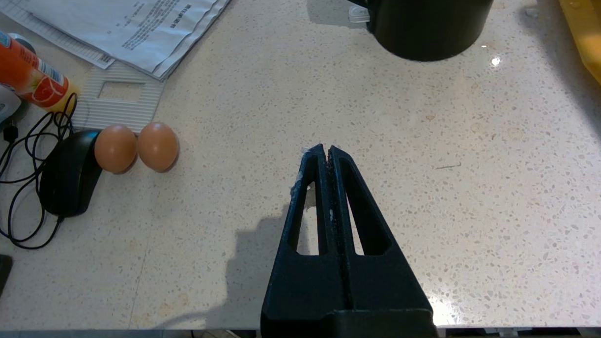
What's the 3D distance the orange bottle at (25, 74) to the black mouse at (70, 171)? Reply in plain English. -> I'd say 5.1 inches.
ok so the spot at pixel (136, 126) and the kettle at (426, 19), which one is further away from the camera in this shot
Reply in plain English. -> The spot at pixel (136, 126) sits farther back.
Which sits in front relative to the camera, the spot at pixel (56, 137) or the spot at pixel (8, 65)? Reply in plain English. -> I'd say the spot at pixel (8, 65).
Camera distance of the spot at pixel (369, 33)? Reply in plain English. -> Maybe 16.1 inches.
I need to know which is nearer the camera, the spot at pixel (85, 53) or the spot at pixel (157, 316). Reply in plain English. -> Going with the spot at pixel (157, 316).
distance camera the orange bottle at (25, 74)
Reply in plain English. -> I'd estimate 14.6 inches.
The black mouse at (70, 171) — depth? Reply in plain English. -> Looks like 14.6 inches.
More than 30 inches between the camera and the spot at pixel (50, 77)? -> No
